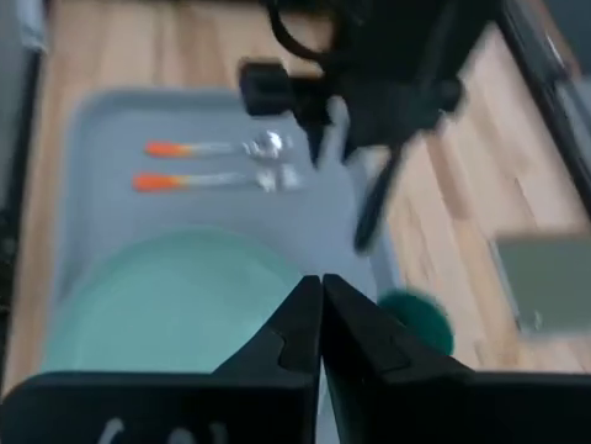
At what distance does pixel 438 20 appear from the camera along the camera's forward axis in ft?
0.632

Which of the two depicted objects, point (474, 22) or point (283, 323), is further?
point (474, 22)

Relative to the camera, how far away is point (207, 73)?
1.824 ft

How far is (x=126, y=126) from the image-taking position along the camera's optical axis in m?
0.491

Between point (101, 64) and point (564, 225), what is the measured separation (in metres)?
0.686

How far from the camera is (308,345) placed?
6.5 cm

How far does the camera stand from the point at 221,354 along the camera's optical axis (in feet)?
1.287

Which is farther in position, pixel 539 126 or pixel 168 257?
pixel 539 126

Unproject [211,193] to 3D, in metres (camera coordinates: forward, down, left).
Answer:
(0.474, -0.035, 0.102)

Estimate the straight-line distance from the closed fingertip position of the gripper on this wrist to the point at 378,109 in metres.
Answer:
0.182

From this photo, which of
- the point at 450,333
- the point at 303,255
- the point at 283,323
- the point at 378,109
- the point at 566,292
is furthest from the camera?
the point at 566,292

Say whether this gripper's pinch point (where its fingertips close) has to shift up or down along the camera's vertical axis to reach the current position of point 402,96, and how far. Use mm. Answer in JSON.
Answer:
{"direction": "up", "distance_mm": 95}

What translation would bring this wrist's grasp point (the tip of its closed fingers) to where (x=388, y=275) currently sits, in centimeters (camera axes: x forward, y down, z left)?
(34.8, 4.3, -10.0)

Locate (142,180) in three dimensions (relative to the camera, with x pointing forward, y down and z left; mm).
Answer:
(462, -49, 183)

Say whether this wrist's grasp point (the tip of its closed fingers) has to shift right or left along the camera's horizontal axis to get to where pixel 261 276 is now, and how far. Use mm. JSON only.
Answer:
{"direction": "left", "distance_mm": 44}

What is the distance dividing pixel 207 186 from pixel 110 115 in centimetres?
15.8

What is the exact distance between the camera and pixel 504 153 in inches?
23.93

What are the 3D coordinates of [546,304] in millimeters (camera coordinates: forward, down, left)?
(496, 102, -312)

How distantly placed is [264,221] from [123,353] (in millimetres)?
207

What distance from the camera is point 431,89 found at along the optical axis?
235 mm

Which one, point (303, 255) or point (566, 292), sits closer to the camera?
point (303, 255)

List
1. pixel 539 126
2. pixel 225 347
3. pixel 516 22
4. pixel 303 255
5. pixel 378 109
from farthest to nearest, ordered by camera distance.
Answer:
pixel 516 22
pixel 539 126
pixel 303 255
pixel 225 347
pixel 378 109

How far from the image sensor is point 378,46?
211mm

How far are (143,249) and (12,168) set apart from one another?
19.4 centimetres

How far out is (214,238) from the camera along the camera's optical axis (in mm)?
419

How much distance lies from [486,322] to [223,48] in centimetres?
51.9

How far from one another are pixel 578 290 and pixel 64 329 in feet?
1.962
